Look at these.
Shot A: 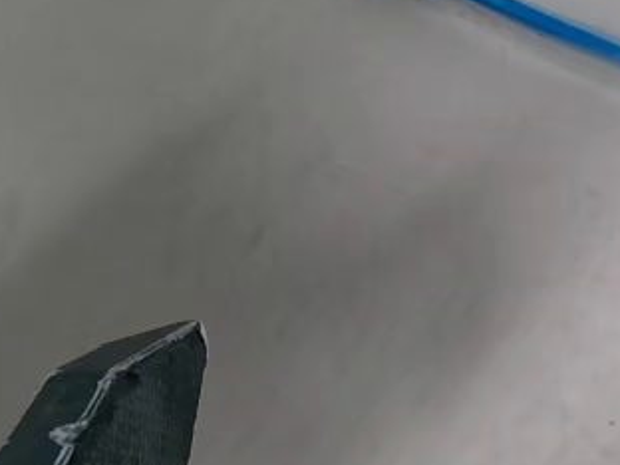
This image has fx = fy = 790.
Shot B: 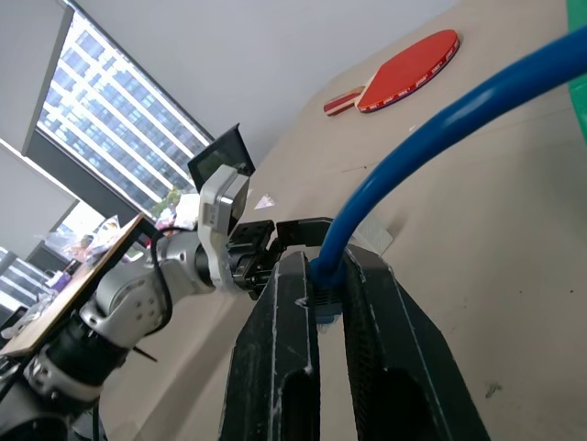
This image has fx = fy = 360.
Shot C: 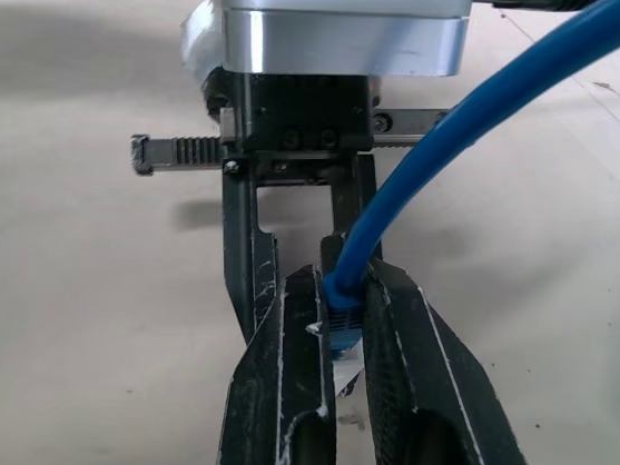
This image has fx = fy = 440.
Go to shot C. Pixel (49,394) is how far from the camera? About 4.8 inches
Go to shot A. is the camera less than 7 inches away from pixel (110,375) Yes
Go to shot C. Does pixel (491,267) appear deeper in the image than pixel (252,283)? Yes
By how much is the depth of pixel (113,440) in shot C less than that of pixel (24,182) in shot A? 2.4 inches
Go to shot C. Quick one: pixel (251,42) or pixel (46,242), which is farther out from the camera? Pixel (46,242)
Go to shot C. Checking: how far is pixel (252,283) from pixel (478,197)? About 4.5 inches
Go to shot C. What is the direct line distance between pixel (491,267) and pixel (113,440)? About 5.6 inches
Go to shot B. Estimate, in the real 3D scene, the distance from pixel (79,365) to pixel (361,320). About 12.1 inches
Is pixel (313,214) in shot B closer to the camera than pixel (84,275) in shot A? No
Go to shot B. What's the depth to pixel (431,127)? About 2.4 inches
